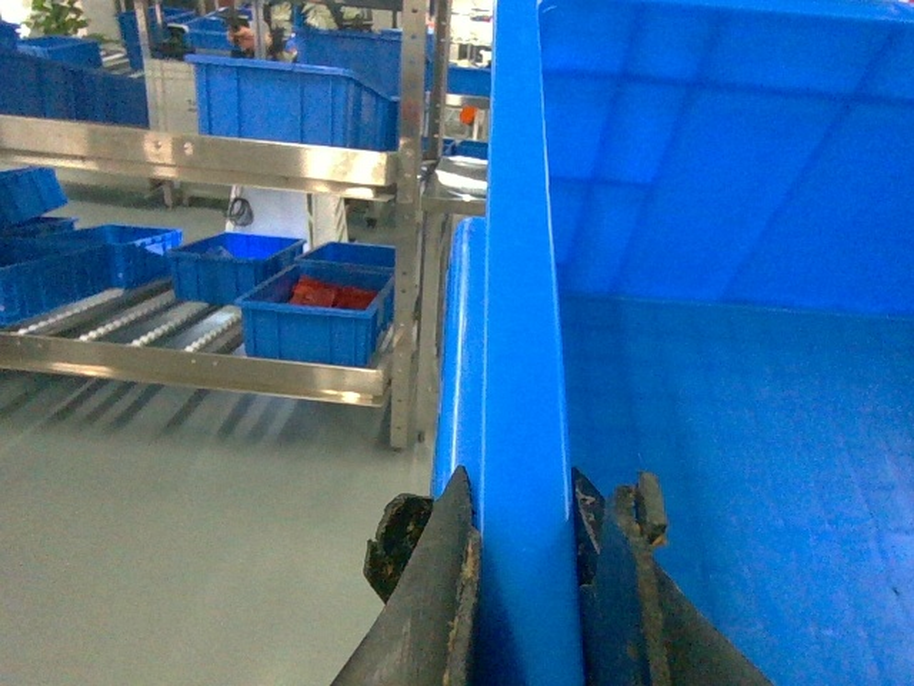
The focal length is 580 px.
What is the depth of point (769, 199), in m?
0.26
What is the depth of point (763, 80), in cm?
21.3
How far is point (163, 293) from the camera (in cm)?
216.2
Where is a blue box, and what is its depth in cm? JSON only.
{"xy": [214, 270], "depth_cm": 197.4}
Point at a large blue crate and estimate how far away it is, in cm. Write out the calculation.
Pixel: (249, 99)
Edges: (287, 142), (295, 65)
Size in pixels = sqrt((295 - 287)^2 + (142 - 65)^2) = 77 px
Actual size ≈ 15.6 cm
Depth = focal length * actual size / size in pixels = 580 * 15.6 / 77 = 117.5 cm
